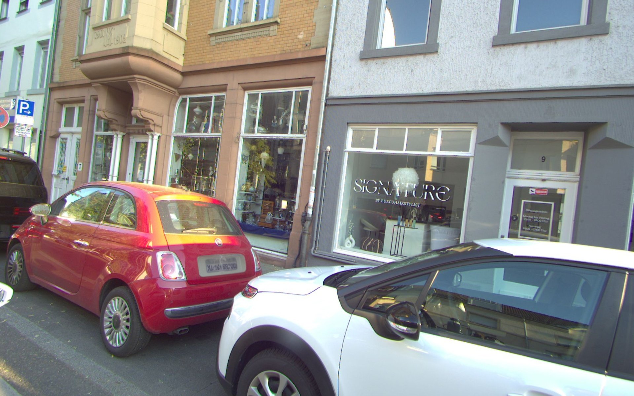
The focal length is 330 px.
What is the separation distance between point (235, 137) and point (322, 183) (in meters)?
2.72

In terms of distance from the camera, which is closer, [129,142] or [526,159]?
[526,159]

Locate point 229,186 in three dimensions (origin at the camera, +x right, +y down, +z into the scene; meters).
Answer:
(-2.19, -0.47, 8.01)

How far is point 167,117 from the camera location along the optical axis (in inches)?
357

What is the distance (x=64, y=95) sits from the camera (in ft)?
38.9

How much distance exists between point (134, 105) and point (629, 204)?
11450 millimetres

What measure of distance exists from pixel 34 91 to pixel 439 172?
623 inches

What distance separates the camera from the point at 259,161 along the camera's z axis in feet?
29.3

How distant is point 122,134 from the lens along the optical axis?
9651 mm

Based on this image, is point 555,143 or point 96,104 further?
point 96,104

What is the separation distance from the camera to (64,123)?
12408 mm

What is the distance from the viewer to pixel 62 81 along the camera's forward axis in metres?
12.0

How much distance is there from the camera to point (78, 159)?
11646mm

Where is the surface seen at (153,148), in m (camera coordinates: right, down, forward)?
(-4.50, -1.54, 8.89)

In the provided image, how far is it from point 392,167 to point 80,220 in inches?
333

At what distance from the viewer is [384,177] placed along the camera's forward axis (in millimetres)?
9561

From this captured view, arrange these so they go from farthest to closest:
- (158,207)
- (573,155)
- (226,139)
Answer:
(226,139) → (573,155) → (158,207)

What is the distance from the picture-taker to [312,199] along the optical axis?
6.73 metres

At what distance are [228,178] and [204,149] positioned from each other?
17.5 ft

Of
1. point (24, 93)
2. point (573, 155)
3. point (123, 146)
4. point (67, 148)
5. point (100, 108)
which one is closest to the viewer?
point (573, 155)

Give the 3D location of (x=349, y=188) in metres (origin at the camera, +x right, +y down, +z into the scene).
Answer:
(0.66, -0.37, 6.99)

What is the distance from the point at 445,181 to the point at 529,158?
5.11 metres

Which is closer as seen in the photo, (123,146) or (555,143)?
(555,143)
